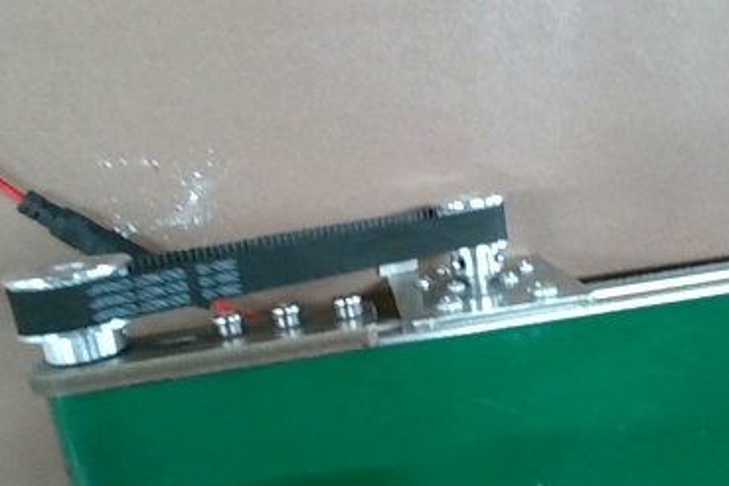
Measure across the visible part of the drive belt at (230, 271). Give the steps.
Physical size ~ 12.3 cm
Endpoints: (11, 307), (505, 227)
Apparent size = sqrt((505 - 11)**2 + (307 - 227)**2) = 500 px
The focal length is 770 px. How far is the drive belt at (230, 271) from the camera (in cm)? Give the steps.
Distance from the camera = focal length * physical size / apparent size = 770 * 12.3 / 500 = 18.9 cm
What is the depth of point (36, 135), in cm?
22.1
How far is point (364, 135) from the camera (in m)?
0.24
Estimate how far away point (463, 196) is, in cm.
24.6
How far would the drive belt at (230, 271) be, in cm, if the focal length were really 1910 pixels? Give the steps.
Distance from the camera = focal length * physical size / apparent size = 1910 * 12.3 / 500 = 47.0 cm
